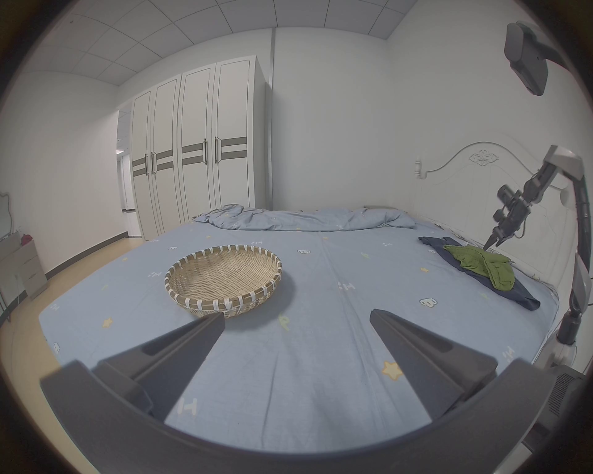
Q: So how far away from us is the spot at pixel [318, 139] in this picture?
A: The spot at pixel [318, 139] sits about 164.7cm away.
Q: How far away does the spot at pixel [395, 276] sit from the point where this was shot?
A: It's about 44.9cm away.
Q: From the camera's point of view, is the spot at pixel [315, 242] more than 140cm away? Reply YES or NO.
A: NO
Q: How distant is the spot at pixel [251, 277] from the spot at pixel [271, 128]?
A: Best guess: 179.5cm.
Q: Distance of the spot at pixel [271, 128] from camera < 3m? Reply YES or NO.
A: YES
